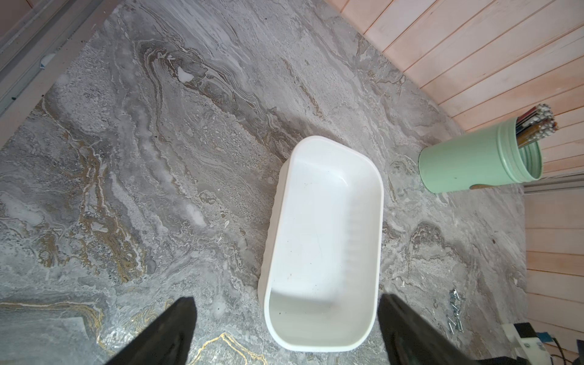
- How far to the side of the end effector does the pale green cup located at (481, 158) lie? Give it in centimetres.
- 33.8 centimetres right
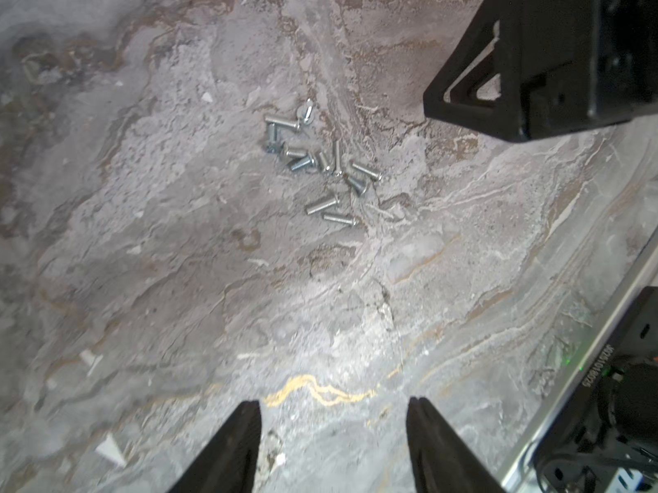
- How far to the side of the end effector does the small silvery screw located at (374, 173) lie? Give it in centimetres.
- 2.7 centimetres right
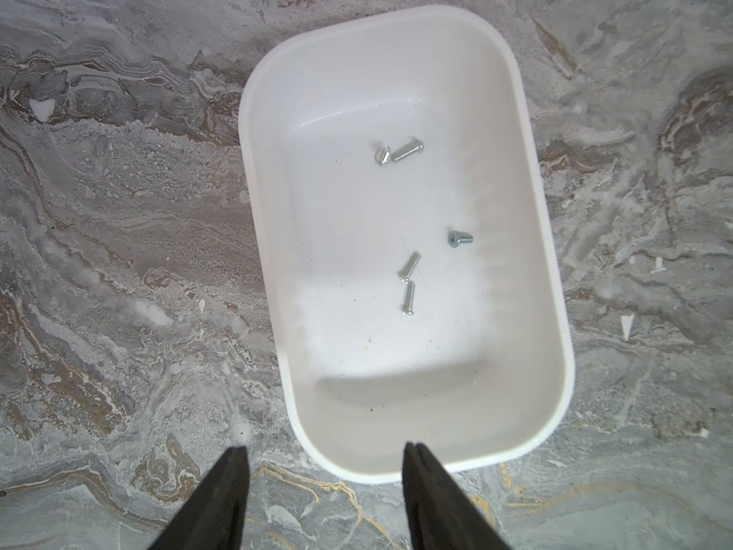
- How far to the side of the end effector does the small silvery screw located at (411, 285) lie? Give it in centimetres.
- 6.3 centimetres right
